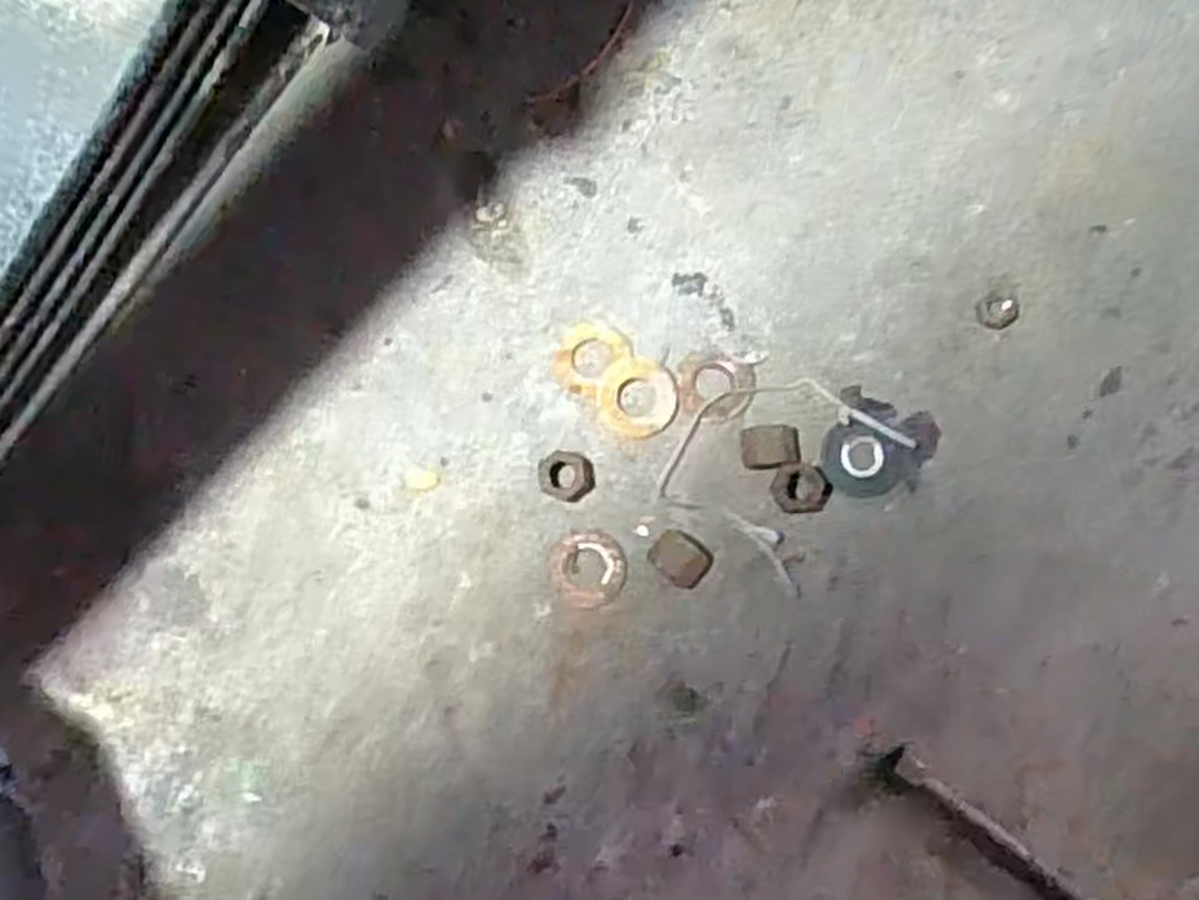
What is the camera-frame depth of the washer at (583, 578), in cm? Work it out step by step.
Edges: (590, 531), (590, 607)
True size across the line of sight ≈ 3.2 cm
Size in the image = 607 - 531 = 76 px
Focal length ≈ 1040 px
Depth = focal length · true size / size in the image = 1040 · 3.2 / 76 = 43.8 cm
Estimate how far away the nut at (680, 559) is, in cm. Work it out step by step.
Edges: (656, 537), (703, 578)
True size across the line of sight ≈ 2.5 cm
Size in the image = √((703 - 656)² + (578 - 537)²) = 62 px
Depth = focal length · true size / size in the image = 1040 · 2.5 / 62 = 41.9 cm
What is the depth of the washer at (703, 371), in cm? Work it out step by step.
Edges: (677, 381), (756, 381)
True size across the line of sight ≈ 3.4 cm
Size in the image = 756 - 677 = 79 px
Depth = focal length · true size / size in the image = 1040 · 3.4 / 79 = 44.8 cm
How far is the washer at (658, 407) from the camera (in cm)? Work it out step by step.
Edges: (637, 355), (637, 439)
True size across the line of sight ≈ 3.5 cm
Size in the image = 439 - 355 = 84 px
Depth = focal length · true size / size in the image = 1040 · 3.5 / 84 = 43.3 cm
